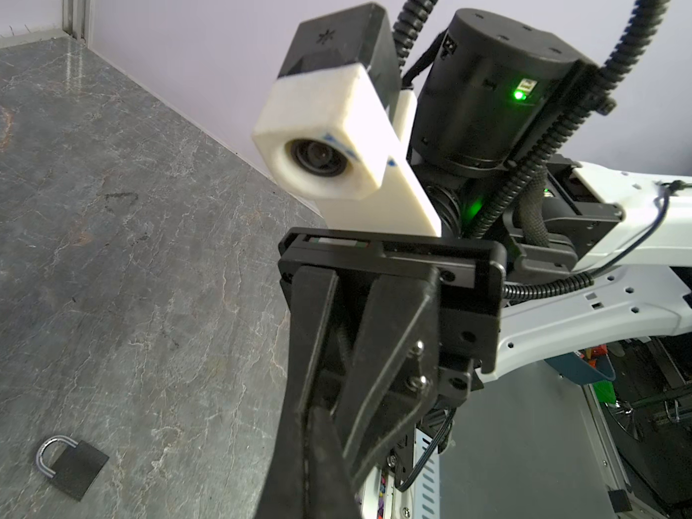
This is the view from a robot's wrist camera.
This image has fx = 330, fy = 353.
the black padlock depth (centimetres):
27.1
the black padlock actual length (centimetres):
5.1
